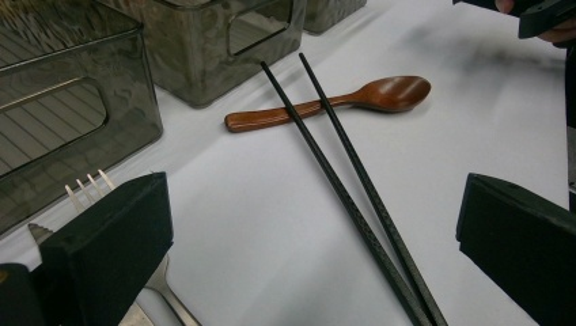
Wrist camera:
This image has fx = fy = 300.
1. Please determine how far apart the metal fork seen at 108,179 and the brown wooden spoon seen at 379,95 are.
8.3 inches.
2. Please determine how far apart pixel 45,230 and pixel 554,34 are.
17.2 inches.
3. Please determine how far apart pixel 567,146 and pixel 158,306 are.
13.3 inches.
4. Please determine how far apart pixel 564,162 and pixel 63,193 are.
14.3 inches.
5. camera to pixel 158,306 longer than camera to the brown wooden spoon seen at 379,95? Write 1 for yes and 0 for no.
0
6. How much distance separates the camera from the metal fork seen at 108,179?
7.0 inches.
